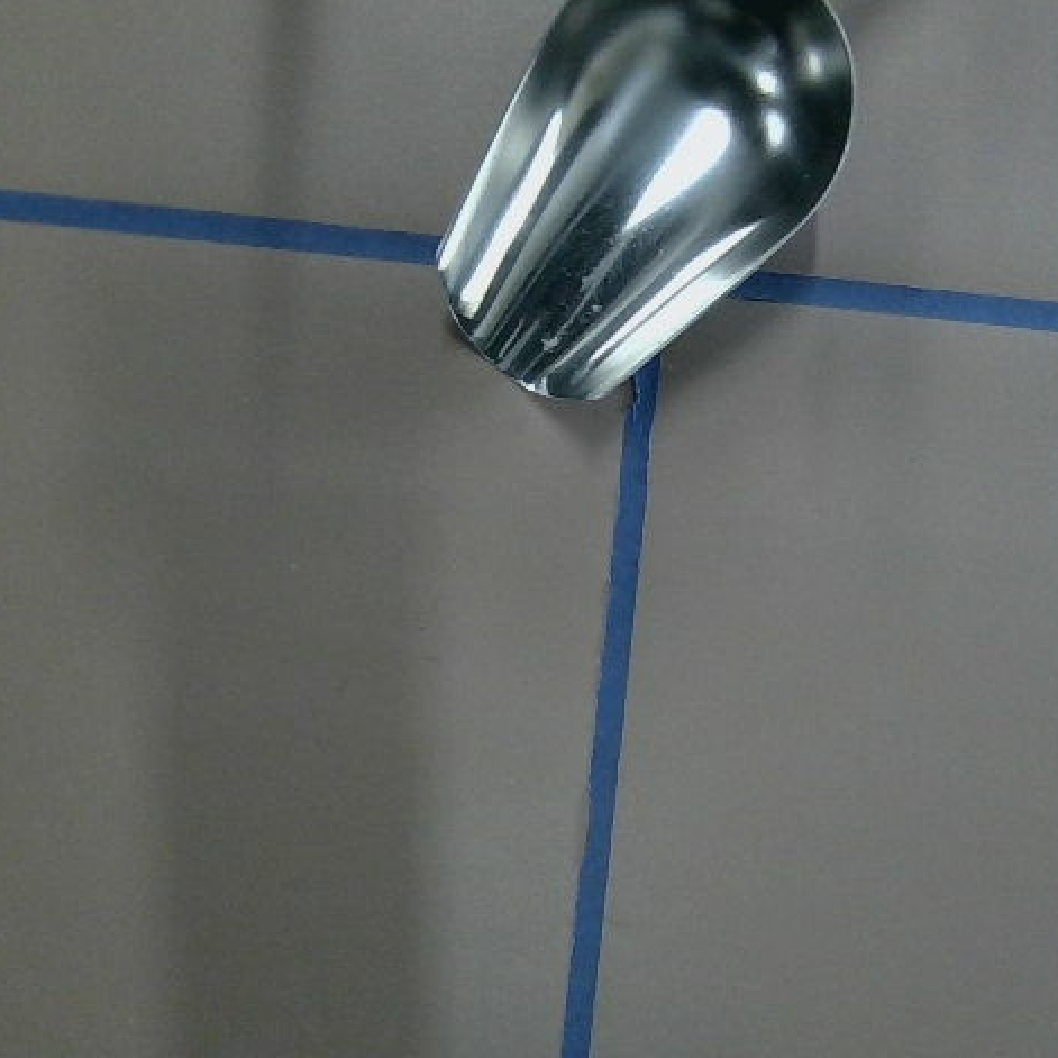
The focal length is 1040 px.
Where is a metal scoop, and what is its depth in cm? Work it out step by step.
Location: (650, 183)
Edge pixels: (511, 103), (783, 246)
Apparent size = sqrt((783 - 511)^2 + (246 - 103)^2) = 307 px
True size: about 9.7 cm
Depth = focal length * true size / apparent size = 1040 * 9.7 / 307 = 32.9 cm
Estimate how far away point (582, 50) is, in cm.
32.4
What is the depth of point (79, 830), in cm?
35.8
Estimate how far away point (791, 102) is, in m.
0.324
